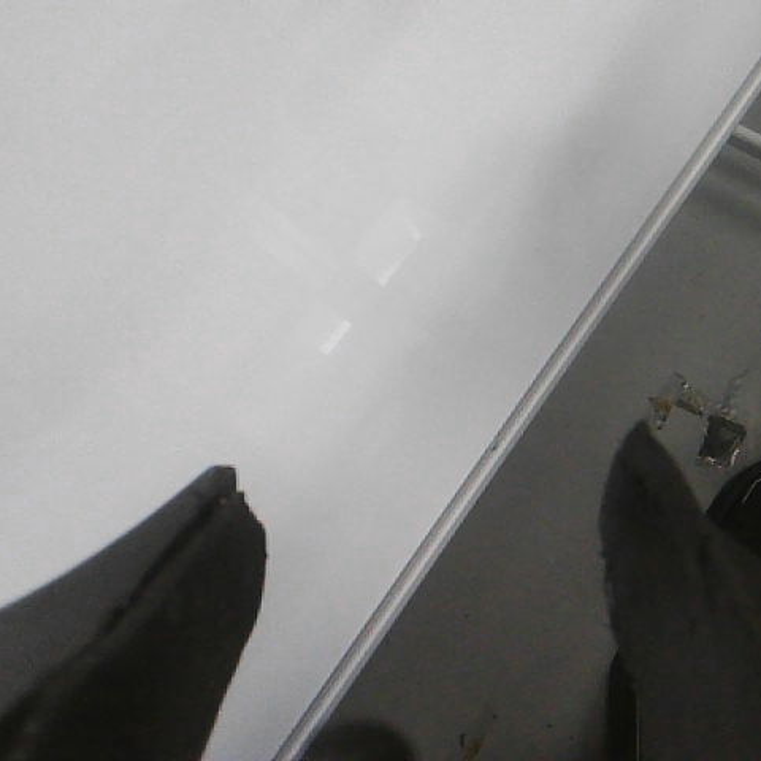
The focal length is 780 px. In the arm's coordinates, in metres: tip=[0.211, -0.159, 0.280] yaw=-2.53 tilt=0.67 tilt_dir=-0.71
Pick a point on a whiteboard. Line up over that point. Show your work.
Whiteboard: at (162, 191)
Going straight down, the gripper lands at: (541, 584)
Gap right in the image ≈ -0.127 m
Gap up in the image ≈ 0.138 m
Image right, in the arm's axes = (cos(yaw), sin(yaw)) = (cos(-2.53), sin(-2.53)) = (-0.819, -0.574)
Image up, in the arm's axes = (-sin(yaw), cos(yaw)) = (0.574, -0.819)
Move = gap right * image right + gap up * image up = -0.127 * (-0.819, -0.574) + 0.138 * (0.574, -0.819) = (0.183, -0.040) m
New position = tip + move = (0.211, -0.159) + (0.183, -0.040) = (0.394, -0.199) m
Length of the move = sqrt(0.183^2 + (-0.040)^2) = 0.187 m
Lined up already (within 0.02 m)? 0.187 >= 0.02, so no
